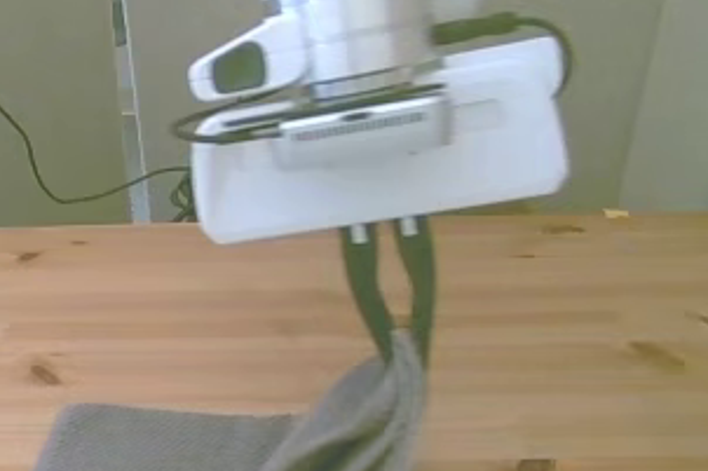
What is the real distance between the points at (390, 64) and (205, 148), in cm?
11.0
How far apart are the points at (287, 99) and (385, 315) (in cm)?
13.5
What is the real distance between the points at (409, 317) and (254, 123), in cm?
14.1
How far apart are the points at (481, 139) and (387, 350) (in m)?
0.131
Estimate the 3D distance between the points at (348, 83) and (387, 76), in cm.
2.1
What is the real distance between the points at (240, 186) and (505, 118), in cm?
14.5
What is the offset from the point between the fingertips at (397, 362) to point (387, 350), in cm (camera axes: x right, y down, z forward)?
-0.8, -0.8, -1.3
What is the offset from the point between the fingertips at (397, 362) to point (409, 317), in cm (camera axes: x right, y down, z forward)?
0.3, -2.7, -2.0
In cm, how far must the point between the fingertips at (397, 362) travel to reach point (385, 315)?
3.5
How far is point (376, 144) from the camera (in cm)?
49.6
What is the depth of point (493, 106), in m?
0.483
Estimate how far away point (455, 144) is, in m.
0.489
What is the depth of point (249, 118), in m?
0.497
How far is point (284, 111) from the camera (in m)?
0.491
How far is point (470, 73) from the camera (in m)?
0.477
